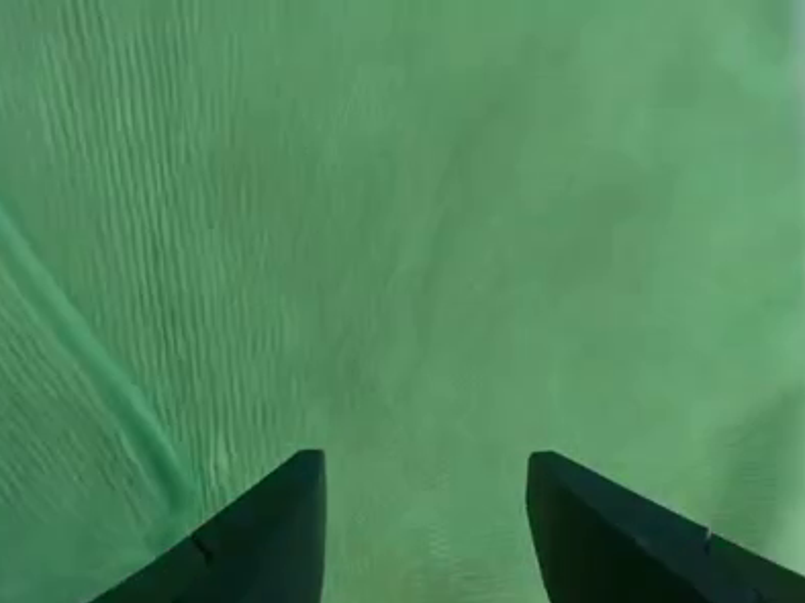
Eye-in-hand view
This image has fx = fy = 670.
### In the wrist camera image, what side-to-side and up-down translation aligns the tool tip with the green towel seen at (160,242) in cm?
Left by 5.6cm; up by 3.3cm.

